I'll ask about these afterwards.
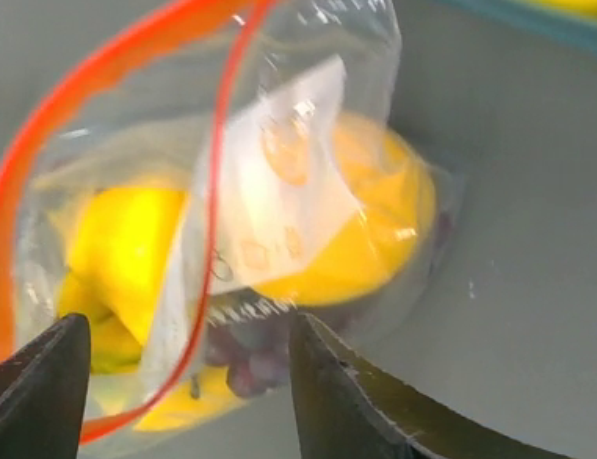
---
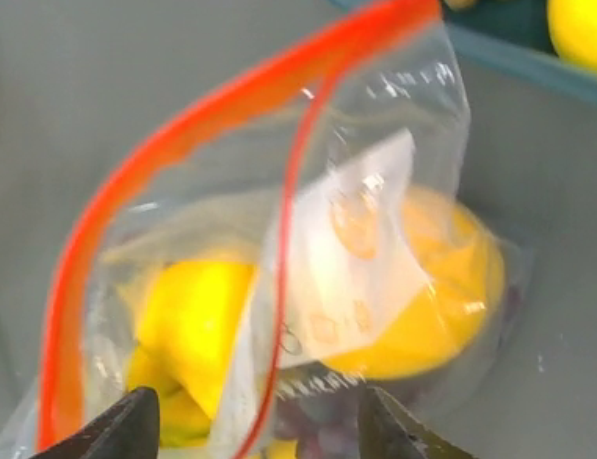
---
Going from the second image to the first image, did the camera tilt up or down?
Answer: down
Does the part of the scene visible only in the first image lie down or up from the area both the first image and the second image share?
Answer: down
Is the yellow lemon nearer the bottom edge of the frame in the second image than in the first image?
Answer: yes
